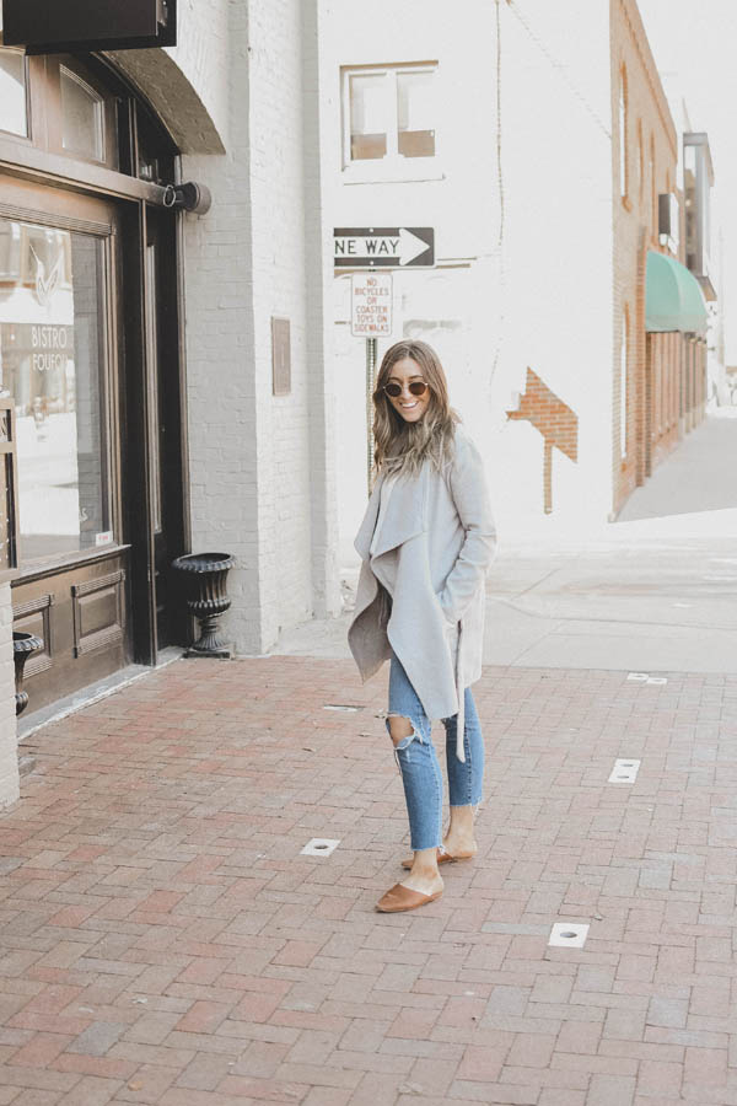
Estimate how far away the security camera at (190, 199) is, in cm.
902.3
